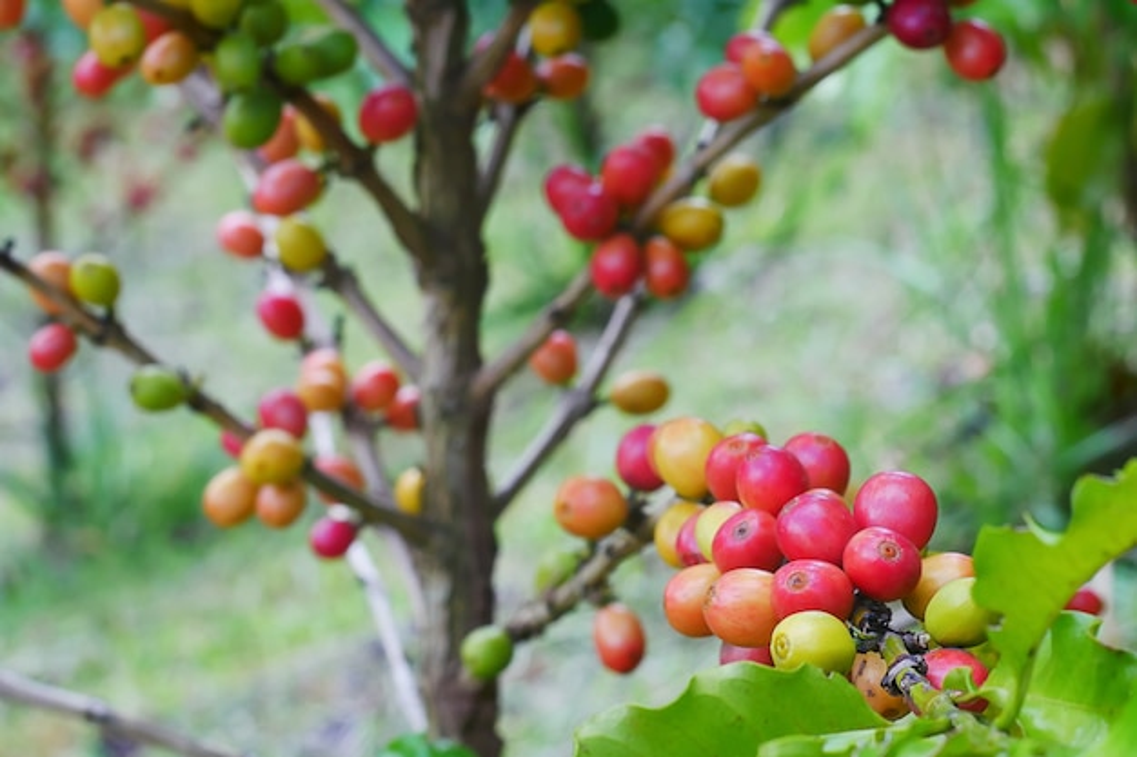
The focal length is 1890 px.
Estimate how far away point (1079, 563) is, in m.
0.28
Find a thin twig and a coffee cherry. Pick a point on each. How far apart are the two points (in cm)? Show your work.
Thin twig: pixel (573, 400), depth ≈ 50.5 cm
Coffee cherry: pixel (898, 505), depth ≈ 32.0 cm
Difference in the image plane ≈ 5.7 cm
Depth difference = 50.5 − 32.0 = 18.5 cm
Straight-line distance = √(difference in the image plane² + depth difference²) = √(5.7² + 18.5²) = 19.4 cm
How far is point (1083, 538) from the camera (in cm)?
28.3
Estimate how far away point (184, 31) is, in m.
0.44
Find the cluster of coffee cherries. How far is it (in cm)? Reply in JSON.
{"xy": [794, 552], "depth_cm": 31.6}
